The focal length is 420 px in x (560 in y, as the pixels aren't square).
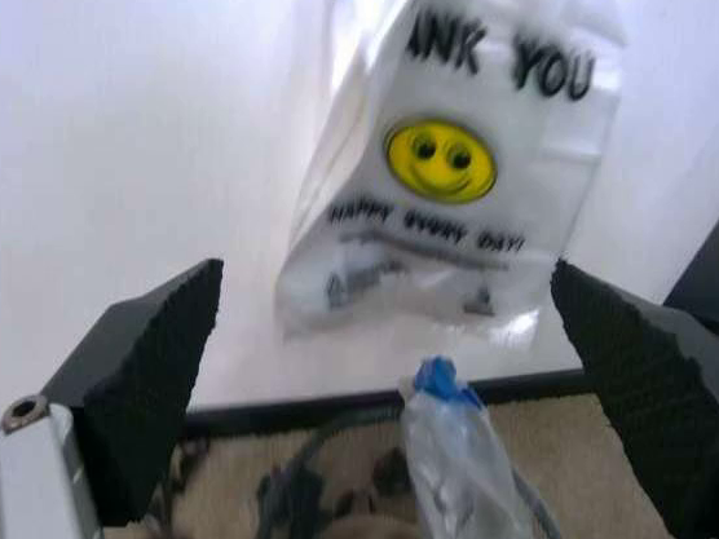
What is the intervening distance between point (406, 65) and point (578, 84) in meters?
0.158

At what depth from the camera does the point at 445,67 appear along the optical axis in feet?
1.256

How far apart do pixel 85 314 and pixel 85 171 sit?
0.131 meters

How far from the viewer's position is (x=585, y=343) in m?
0.112

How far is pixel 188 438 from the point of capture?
0.560 meters

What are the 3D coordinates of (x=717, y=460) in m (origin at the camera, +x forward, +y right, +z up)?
(0.075, 0.063, -0.025)

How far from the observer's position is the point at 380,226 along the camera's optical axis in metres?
0.455

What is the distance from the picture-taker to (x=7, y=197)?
0.354m

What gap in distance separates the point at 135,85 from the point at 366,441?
0.461m

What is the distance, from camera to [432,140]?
16.13 inches

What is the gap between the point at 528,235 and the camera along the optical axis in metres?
0.455

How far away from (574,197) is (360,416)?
368 mm

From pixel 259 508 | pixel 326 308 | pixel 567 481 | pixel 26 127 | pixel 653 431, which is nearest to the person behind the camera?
pixel 653 431

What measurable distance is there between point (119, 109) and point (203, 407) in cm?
31.3

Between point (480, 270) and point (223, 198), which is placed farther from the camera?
point (480, 270)

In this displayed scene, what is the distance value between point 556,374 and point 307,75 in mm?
594

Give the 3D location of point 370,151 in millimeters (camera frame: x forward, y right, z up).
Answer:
(416, 11, 87)

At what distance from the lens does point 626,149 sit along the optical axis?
0.507 meters

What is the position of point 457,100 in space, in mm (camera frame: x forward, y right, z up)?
(393, 91, 118)

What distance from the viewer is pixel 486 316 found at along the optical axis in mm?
502

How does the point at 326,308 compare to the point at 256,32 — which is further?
the point at 326,308

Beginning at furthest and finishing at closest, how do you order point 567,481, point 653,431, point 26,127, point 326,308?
point 567,481 > point 326,308 > point 26,127 > point 653,431

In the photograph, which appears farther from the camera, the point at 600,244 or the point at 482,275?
the point at 600,244
